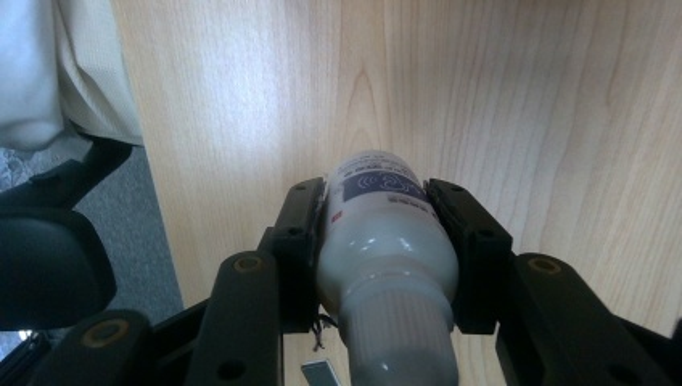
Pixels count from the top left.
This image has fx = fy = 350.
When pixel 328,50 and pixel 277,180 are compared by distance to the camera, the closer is pixel 328,50.
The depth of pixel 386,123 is 19 centimetres.
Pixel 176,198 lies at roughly 21 centimetres from the camera.
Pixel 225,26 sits 17 centimetres from the camera.
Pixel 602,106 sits 18 centimetres from the camera.
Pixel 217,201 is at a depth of 21 centimetres.
